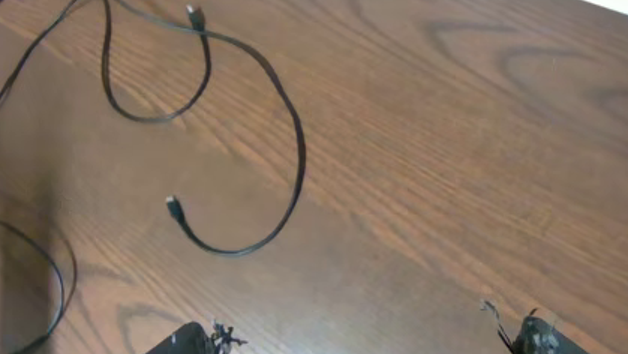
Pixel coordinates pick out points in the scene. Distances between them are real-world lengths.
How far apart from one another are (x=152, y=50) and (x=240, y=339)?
406 mm

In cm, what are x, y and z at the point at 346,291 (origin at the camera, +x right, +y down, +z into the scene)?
(3.5, 11.8, 49.5)

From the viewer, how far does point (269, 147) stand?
578mm

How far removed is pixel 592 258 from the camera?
0.437 metres

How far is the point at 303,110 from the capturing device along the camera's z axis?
1.911 feet

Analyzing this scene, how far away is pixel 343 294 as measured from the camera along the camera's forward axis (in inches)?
19.48

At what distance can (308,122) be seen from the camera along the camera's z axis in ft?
1.886

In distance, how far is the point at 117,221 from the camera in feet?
1.977

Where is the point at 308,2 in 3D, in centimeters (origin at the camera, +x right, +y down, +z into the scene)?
(-0.6, -22.4, 63.5)

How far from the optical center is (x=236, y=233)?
553 mm

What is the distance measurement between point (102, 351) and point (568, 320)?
1.602 ft

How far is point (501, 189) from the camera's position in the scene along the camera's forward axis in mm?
484

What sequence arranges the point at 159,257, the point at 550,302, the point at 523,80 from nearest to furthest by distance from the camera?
1. the point at 550,302
2. the point at 523,80
3. the point at 159,257

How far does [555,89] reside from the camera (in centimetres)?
50.4

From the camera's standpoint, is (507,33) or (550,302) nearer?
(550,302)

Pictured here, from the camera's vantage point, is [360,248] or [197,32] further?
[197,32]

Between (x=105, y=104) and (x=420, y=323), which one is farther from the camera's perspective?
(x=105, y=104)

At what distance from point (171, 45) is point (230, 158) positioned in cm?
19.8

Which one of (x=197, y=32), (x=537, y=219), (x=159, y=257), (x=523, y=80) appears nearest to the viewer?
(x=537, y=219)

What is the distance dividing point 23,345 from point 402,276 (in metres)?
0.447

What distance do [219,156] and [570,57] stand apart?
413mm

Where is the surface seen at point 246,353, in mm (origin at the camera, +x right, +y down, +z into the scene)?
(-69, 182, 503)

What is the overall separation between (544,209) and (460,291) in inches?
4.64
